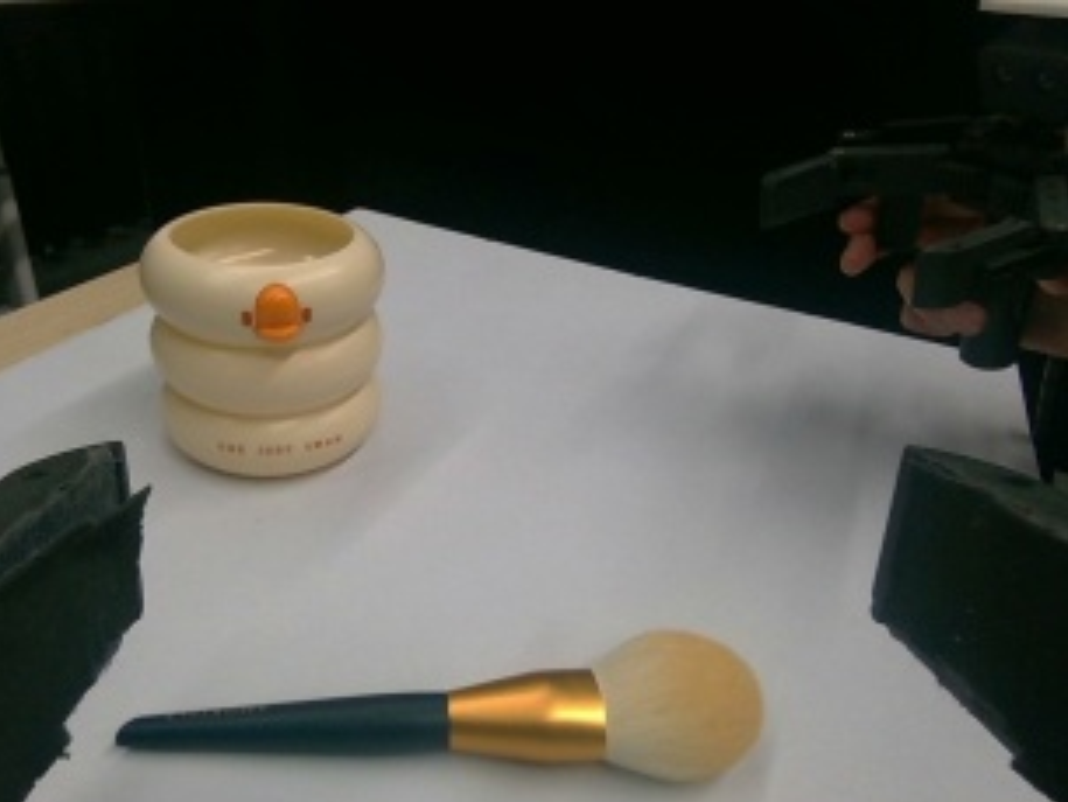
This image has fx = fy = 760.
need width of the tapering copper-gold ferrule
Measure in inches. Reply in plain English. Roughly 0.9 in.
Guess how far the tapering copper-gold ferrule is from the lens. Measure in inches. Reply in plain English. About 9.0 in.
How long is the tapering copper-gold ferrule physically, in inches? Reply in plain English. 1.8 in.
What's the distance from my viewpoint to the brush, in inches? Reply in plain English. I'd estimate 8.7 in.
